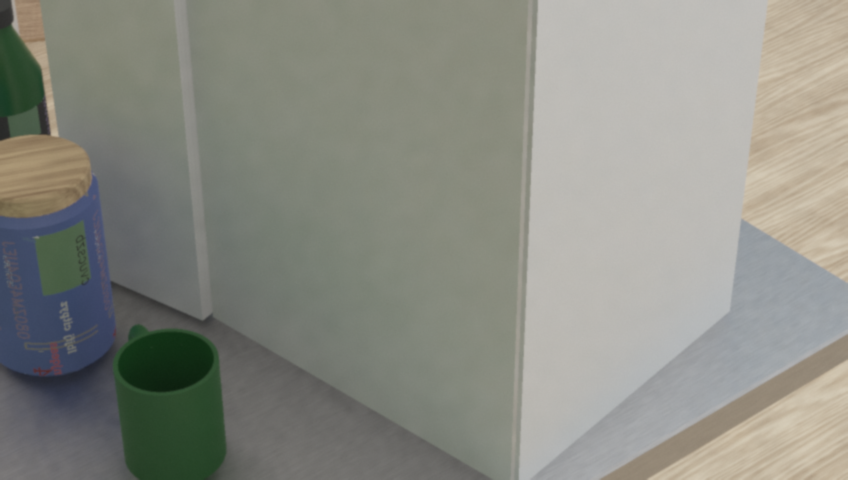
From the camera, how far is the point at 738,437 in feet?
6.977

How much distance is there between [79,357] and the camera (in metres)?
1.227

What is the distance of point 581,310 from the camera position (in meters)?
1.117

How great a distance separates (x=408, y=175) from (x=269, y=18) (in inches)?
5.05

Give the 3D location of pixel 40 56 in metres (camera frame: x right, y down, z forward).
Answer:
(-0.599, -0.287, 2.849)

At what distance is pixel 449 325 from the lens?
1111 millimetres

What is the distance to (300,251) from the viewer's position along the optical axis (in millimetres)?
1181

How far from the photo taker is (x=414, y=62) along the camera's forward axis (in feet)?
3.362

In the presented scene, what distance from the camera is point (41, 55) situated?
2.852 metres

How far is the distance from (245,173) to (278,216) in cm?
3.5

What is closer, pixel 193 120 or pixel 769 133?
pixel 193 120

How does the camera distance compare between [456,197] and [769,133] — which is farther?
[769,133]

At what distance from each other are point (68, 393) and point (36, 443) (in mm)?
51

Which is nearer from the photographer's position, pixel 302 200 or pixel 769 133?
pixel 302 200

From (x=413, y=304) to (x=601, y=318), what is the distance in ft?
0.391

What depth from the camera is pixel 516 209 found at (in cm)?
102.3

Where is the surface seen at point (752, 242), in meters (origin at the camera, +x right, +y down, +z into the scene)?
(0.245, 0.002, 1.361)
